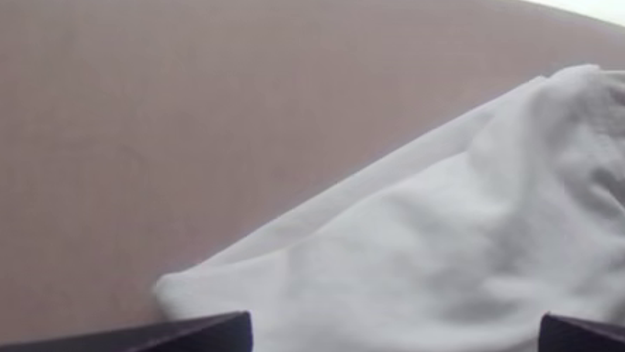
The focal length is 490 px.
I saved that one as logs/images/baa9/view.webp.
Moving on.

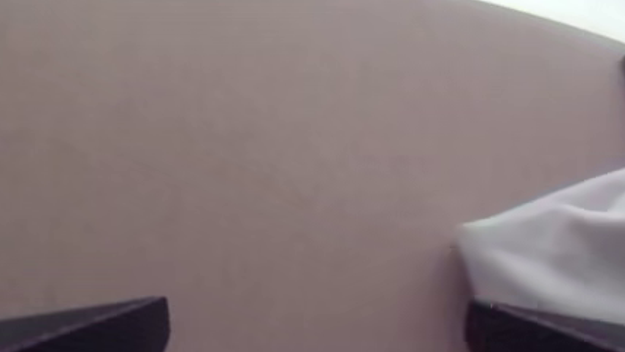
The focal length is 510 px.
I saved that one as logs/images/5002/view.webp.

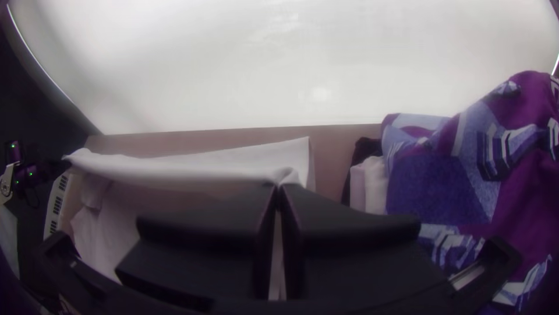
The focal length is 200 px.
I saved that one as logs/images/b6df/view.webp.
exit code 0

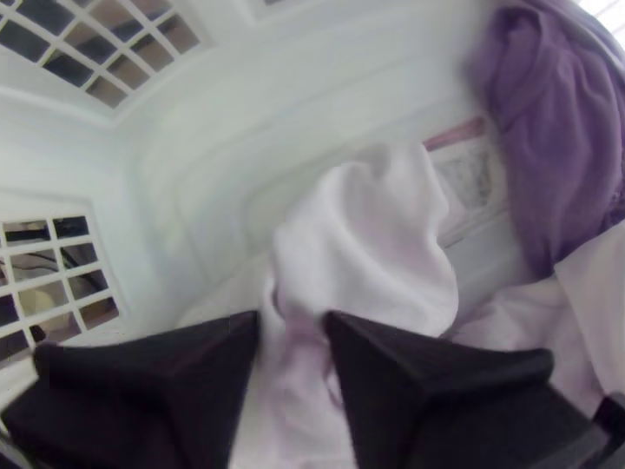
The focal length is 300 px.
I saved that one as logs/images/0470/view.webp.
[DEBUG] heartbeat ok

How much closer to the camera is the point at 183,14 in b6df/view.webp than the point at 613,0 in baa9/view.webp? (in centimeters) 24.0 centimeters
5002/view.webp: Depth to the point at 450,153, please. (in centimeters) 33.6 centimeters
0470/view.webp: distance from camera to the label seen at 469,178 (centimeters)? 17.9 centimeters
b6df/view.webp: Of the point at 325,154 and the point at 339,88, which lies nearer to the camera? the point at 325,154
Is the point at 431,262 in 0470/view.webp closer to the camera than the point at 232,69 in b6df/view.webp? yep
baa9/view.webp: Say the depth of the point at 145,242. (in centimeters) 24.1 centimeters
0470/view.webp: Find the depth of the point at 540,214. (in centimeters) 15.4 centimeters
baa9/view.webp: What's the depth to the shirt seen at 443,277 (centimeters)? 21.1 centimeters
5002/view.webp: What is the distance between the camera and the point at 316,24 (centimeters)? 33.8 centimeters
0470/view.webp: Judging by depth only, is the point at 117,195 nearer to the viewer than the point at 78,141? nope
